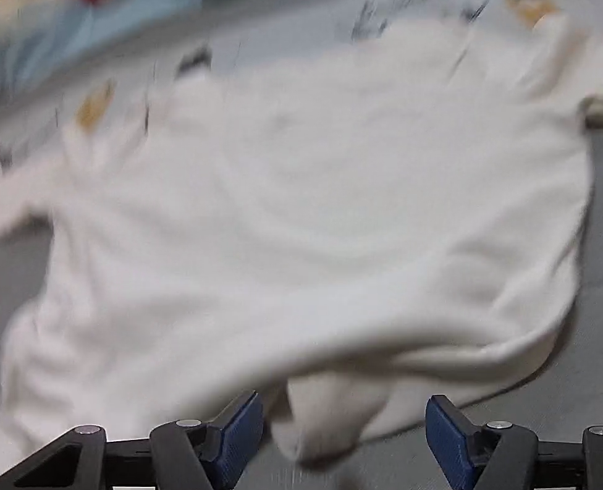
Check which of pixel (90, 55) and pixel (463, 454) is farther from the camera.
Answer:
pixel (90, 55)
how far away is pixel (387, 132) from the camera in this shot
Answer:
about 14.1 in
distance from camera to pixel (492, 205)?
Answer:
about 11.3 in
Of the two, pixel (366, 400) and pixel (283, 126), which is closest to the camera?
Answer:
pixel (366, 400)
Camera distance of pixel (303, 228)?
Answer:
about 12.6 in
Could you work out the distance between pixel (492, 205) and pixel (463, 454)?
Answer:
about 9.1 in
